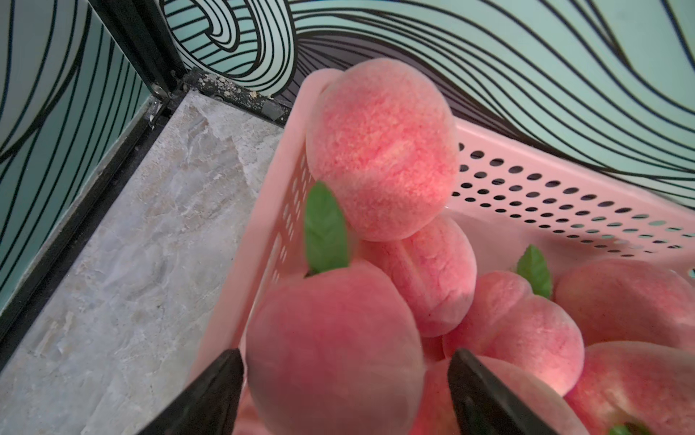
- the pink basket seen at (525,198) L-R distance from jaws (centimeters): right 14
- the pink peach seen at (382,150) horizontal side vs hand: right
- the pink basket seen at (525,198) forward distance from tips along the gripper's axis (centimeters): 11
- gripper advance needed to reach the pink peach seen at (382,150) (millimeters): 36
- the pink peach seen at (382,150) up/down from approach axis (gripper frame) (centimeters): up 7
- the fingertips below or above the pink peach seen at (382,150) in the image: below
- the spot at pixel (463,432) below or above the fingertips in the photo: below
